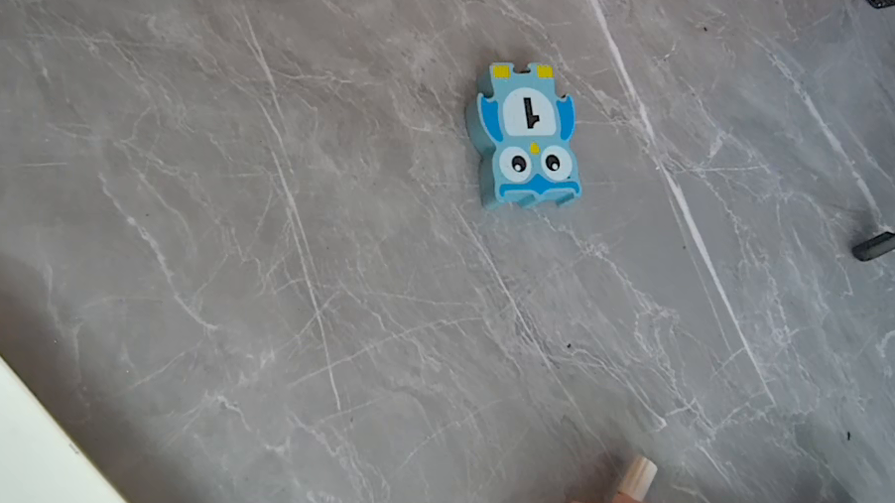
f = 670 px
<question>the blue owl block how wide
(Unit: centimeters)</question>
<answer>5.4</answer>
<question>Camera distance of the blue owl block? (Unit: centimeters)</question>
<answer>34.2</answer>
